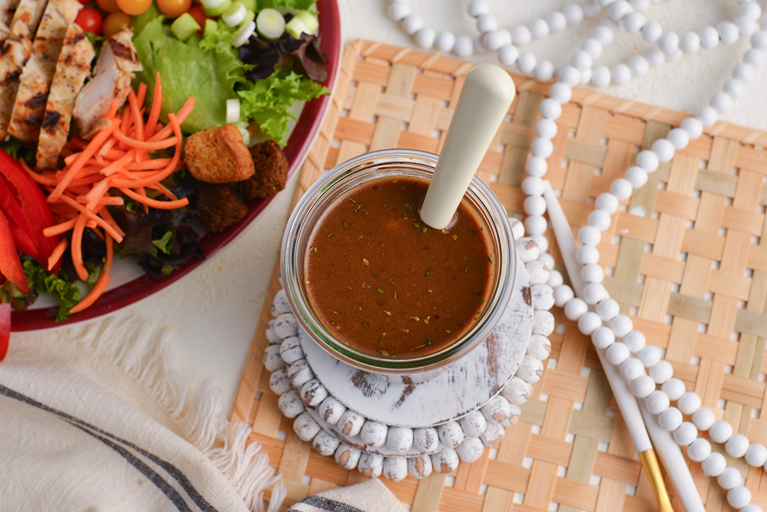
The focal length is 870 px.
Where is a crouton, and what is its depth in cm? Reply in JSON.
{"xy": [218, 156], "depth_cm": 39.5}
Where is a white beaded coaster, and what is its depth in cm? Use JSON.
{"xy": [415, 401], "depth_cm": 37.8}
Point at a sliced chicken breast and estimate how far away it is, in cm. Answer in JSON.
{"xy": [64, 95], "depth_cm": 40.8}
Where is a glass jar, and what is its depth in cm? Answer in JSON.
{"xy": [353, 179], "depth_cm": 35.8}
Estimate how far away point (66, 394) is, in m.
0.42
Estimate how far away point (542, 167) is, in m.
0.42
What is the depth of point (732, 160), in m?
0.43
